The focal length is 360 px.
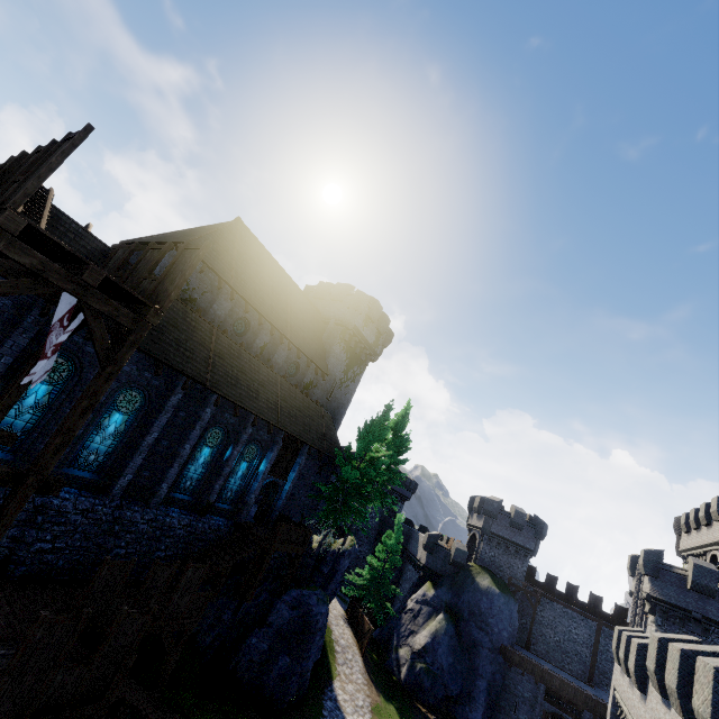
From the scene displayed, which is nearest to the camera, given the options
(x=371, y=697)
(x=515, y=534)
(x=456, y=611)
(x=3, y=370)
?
(x=3, y=370)

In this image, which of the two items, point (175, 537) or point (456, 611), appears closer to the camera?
point (175, 537)

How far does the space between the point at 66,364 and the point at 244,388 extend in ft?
27.6

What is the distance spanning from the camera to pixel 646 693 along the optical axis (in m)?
15.5

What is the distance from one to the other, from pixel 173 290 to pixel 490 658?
124 ft

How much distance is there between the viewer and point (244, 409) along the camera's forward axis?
20.0 m

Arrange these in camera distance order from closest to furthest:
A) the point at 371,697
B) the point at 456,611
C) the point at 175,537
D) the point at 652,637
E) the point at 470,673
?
the point at 652,637 → the point at 175,537 → the point at 371,697 → the point at 470,673 → the point at 456,611

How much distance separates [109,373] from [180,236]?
15558 mm

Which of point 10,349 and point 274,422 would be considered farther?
point 274,422

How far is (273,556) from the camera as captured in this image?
947 inches

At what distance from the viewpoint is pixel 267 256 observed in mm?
27250

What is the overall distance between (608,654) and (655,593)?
10.5 meters

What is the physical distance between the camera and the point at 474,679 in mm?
29438

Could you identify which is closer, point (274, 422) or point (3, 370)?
point (3, 370)

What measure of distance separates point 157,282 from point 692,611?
1490 inches

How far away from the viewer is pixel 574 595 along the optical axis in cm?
3647

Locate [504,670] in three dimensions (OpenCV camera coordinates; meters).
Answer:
(12.17, 25.99, 30.08)

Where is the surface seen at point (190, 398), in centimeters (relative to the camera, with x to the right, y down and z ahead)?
(-832, 191, 1769)

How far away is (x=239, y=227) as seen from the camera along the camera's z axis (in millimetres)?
24672

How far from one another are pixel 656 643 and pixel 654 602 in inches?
770

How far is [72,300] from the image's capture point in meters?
9.06

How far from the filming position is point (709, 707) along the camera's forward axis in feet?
28.3

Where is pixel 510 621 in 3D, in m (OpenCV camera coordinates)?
(13.63, 23.67, 32.44)
